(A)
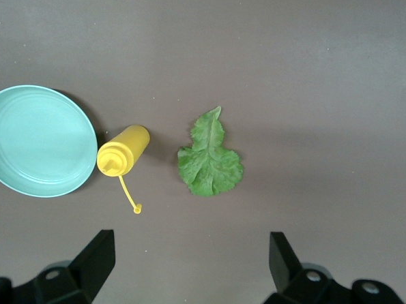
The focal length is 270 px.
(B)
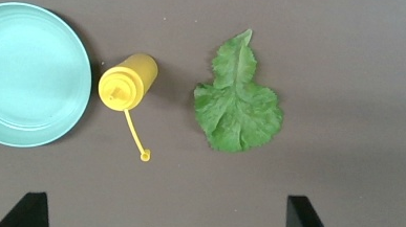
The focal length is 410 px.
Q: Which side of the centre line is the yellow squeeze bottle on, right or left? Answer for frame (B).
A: left
